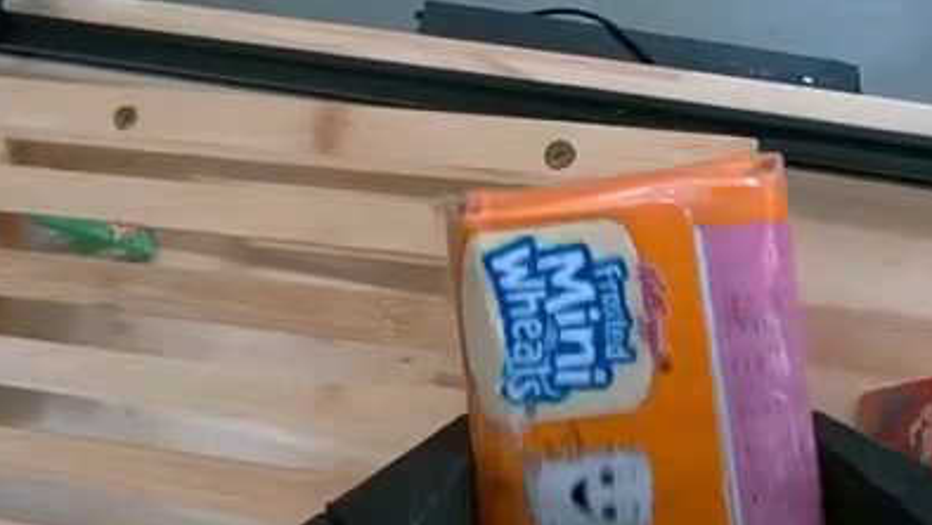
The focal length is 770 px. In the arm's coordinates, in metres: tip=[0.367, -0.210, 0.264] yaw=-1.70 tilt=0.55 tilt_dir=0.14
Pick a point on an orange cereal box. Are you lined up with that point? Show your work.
Orange cereal box: at (637, 476)
Spot straight below the gripper: (649, 440)
Gap right in the image ≈ 0.000 m
Gap up in the image ≈ -0.004 m
Image right, in the arm's axes = (cos(yaw), sin(yaw)) = (cos(-1.70), sin(-1.70)) = (-0.129, -0.992)
Image up, in the arm's axes = (-sin(yaw), cos(yaw)) = (0.992, -0.129)
Move = gap right · image right + gap up · image up = 0.000 · (-0.129, -0.992) + (-0.004) · (0.992, -0.129) = (-0.004, 0.001) m
Goal = tip + move = (0.367, -0.210) + (-0.004, 0.001) = (0.363, -0.209) m
Length of the move = √((-0.004)² + 0.001²) = 0.004 m
Lined up (within 0.02 m)? 0.004 < 0.02, so yes
